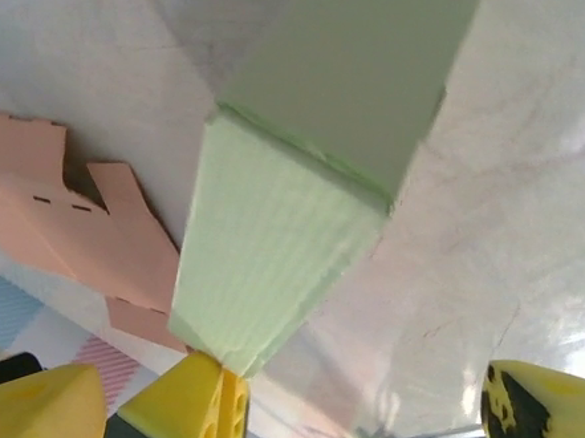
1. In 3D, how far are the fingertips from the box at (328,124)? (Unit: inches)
1.9
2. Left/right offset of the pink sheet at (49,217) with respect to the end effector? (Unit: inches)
7.8 left
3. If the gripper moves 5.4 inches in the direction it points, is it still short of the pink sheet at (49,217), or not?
Yes
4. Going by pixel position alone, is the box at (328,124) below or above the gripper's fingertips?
Above
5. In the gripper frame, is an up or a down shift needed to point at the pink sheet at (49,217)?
down
